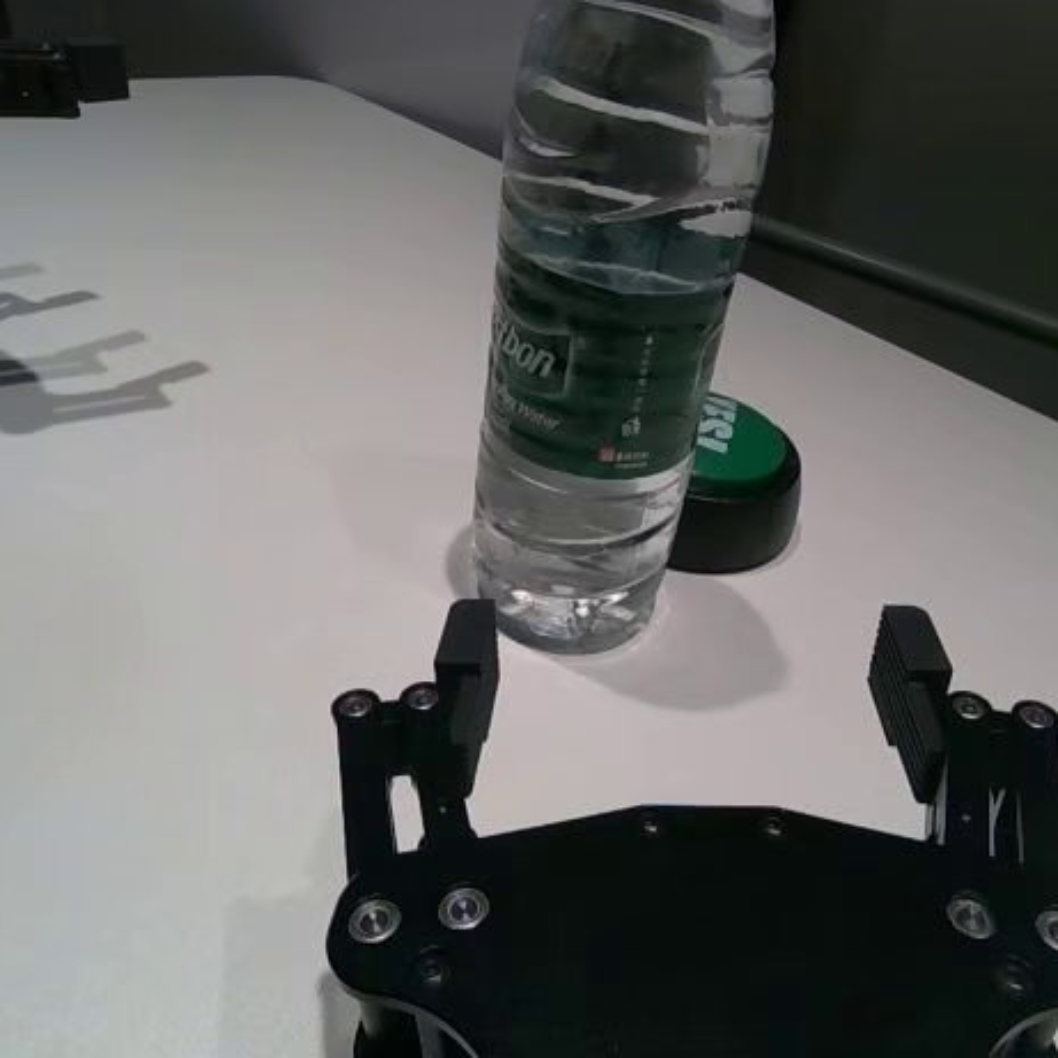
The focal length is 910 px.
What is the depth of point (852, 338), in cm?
54.0
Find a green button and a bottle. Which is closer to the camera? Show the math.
Green button: at (742, 448), depth ≈ 32.7 cm
Bottle: at (646, 92), depth ≈ 18.8 cm
Compare the depths: 18.8 < 32.7
Closer: bottle
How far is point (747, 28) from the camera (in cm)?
19.1
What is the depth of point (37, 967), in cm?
17.5
